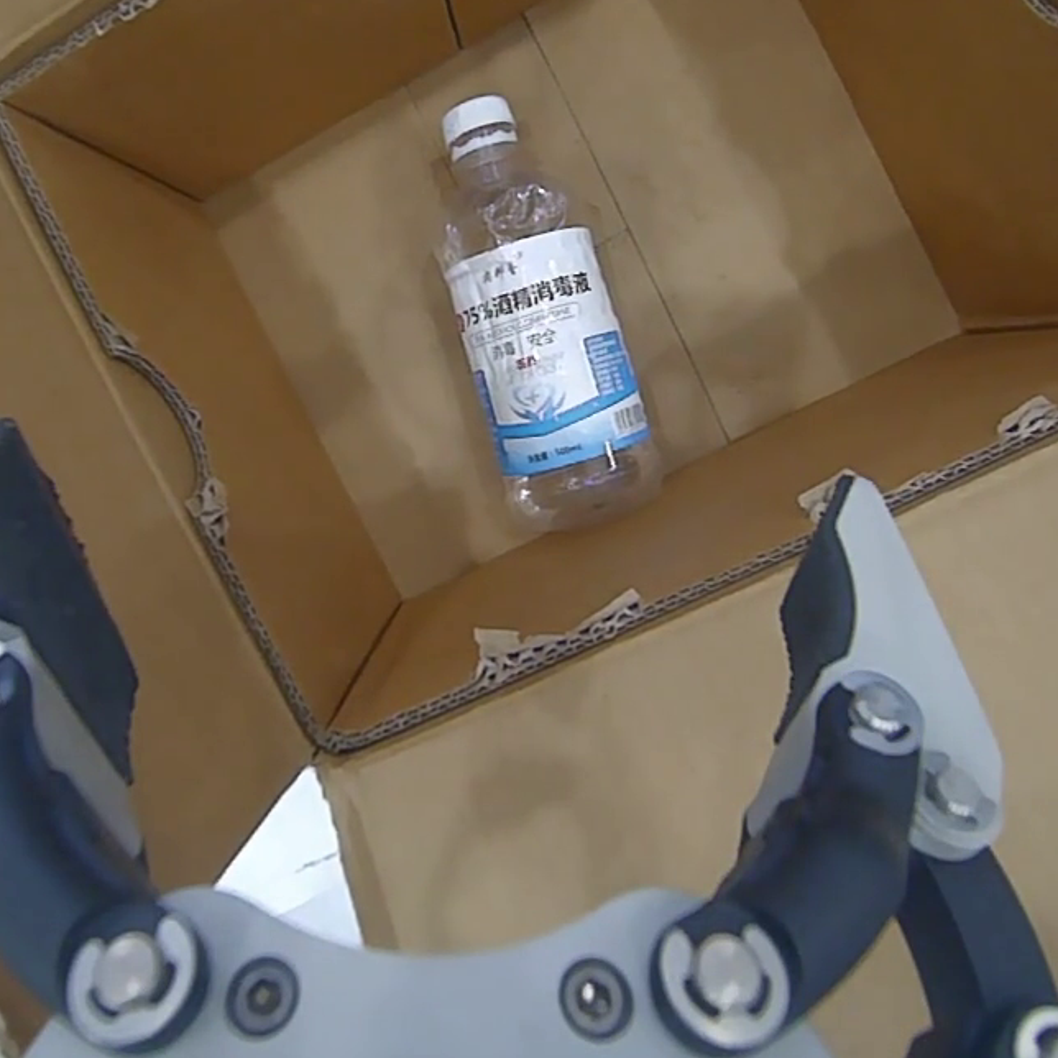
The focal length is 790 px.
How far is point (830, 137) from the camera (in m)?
0.350
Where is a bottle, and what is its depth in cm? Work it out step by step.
Position in the image: (542, 344)
Endpoints: (473, 99), (595, 519)
Apparent size = sqrt((595 - 473)^2 + (519 - 99)^2) = 437 px
Physical size: about 18.1 cm
Depth = focal length * physical size / apparent size = 790 * 18.1 / 437 = 32.7 cm
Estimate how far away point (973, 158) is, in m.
0.286
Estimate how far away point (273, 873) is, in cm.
41.3
